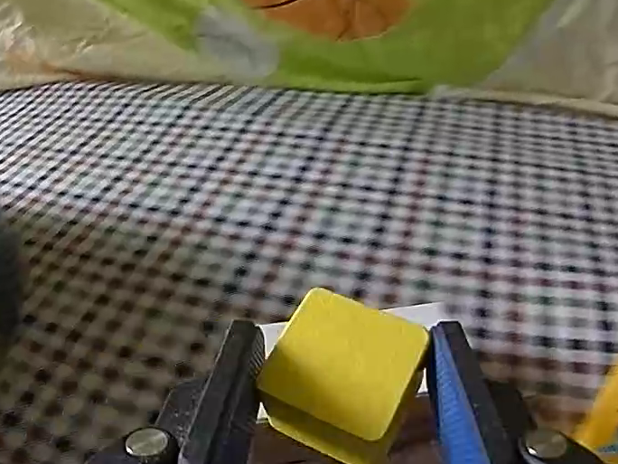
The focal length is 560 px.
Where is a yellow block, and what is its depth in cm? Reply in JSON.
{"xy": [337, 381], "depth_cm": 10.5}
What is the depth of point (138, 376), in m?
0.20
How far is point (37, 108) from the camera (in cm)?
42.2
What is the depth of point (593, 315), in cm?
21.8
